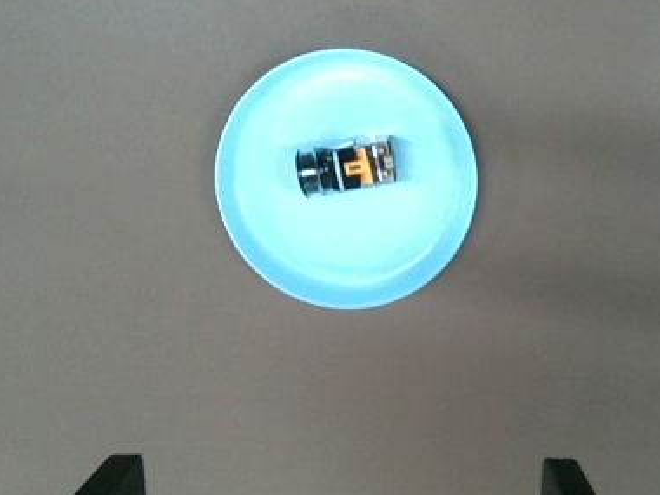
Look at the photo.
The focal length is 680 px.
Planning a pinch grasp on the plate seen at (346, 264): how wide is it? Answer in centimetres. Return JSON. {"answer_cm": 18.7}
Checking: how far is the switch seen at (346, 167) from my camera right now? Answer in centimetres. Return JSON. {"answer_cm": 45.8}
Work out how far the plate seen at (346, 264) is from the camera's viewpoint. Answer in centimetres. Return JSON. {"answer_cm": 50.7}
